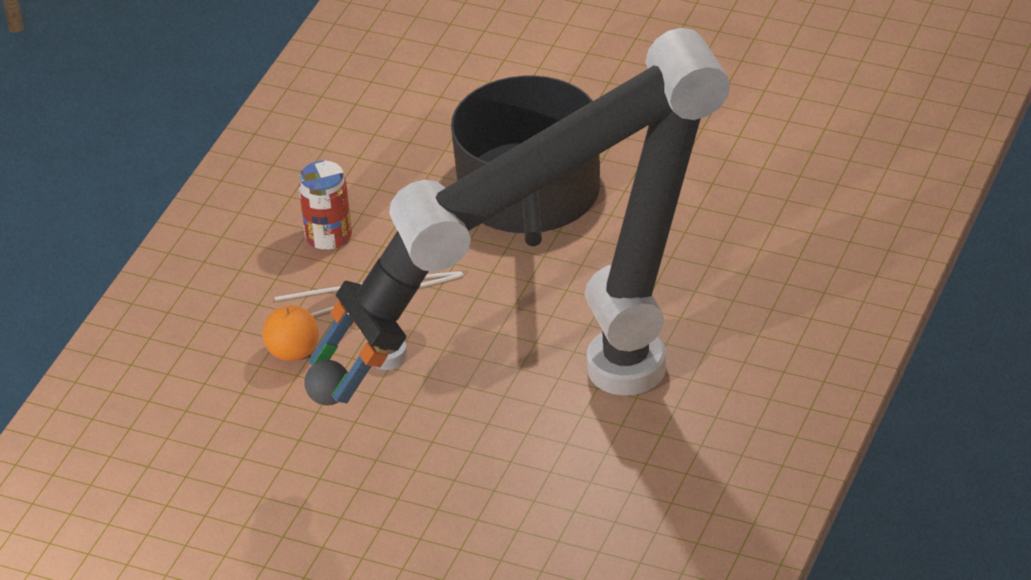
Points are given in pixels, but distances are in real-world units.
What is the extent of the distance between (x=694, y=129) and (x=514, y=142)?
645mm

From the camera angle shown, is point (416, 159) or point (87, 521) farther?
point (416, 159)

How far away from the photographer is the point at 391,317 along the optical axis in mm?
4118

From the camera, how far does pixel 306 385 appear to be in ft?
13.679

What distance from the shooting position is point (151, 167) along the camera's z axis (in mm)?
5970

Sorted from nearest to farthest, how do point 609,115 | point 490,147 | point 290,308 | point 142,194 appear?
point 609,115
point 290,308
point 490,147
point 142,194

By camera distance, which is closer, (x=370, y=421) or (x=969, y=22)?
(x=370, y=421)

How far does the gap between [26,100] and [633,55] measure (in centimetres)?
167.3

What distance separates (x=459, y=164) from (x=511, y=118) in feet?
0.499

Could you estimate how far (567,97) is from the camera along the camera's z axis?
15.161 feet

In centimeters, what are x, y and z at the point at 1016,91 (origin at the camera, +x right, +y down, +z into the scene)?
(69.9, -27.7, 472.6)

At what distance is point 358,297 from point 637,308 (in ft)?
1.173

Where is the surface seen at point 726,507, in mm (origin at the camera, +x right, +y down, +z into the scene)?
(259, 266, 4153)

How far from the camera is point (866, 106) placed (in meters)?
4.718

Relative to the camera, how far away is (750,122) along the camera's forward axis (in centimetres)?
470.5

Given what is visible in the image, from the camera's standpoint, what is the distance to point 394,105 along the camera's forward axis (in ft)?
15.667

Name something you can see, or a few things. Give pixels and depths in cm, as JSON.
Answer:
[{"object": "jar", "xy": [325, 205], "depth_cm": 449.1}]

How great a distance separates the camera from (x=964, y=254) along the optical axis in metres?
5.687
